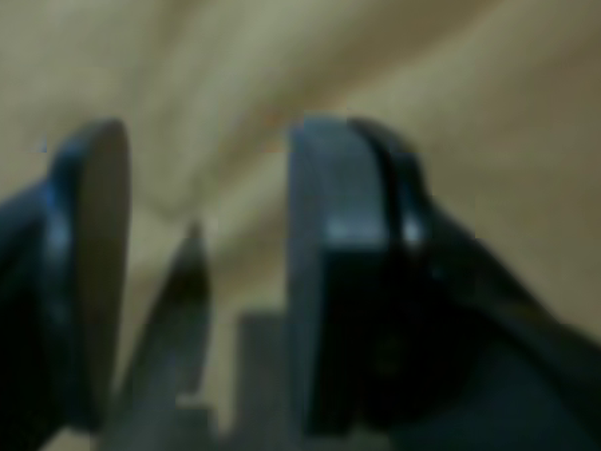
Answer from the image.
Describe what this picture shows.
A blurry close-up shows two dark gripper fingers over a wrinkled yellowish-tan cloth, with dark shadows between and below them.
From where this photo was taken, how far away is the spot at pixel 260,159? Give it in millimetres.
approximately 209 millimeters
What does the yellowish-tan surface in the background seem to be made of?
Fabric
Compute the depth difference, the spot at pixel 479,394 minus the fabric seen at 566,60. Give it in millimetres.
approximately -129 millimeters
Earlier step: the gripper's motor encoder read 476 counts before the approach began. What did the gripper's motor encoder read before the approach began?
476 counts
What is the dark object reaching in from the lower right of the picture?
A gripper finger
